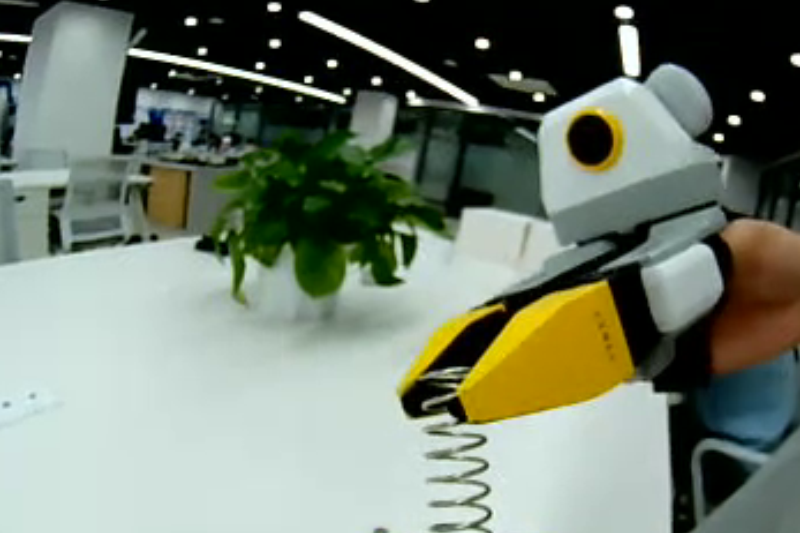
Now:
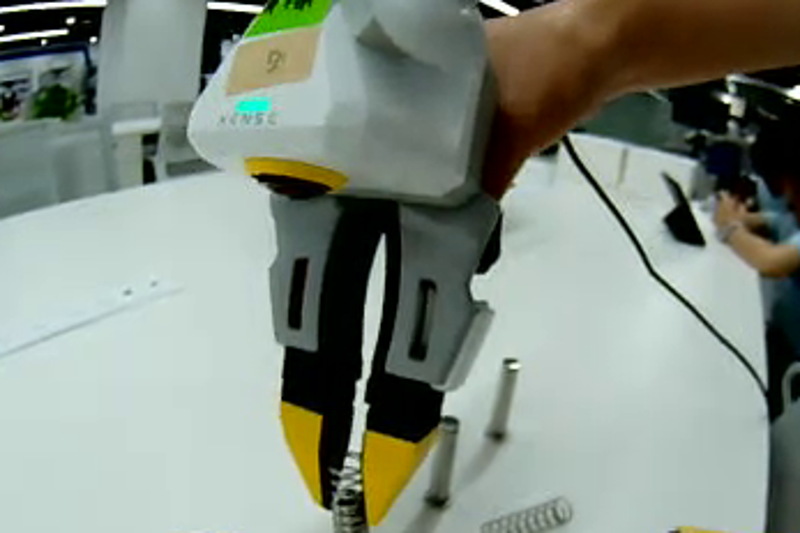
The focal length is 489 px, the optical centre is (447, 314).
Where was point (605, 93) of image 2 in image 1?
moved
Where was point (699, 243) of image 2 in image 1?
hidden
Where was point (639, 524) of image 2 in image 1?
out of view
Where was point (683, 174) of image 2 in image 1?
hidden
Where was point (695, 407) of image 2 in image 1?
out of view
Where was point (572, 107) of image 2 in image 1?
moved
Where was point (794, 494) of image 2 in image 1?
out of view
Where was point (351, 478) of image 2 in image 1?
out of view
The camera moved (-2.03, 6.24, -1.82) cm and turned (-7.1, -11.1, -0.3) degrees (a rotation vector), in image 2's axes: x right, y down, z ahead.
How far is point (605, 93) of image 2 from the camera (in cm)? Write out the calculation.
Same point in image 1: it moved, so can't triangulate
Estimated depth ≈ 16.9 cm
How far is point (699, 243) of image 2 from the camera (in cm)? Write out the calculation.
Same point in image 1: hidden, so can't triangulate
Estimated depth ≈ 94.6 cm
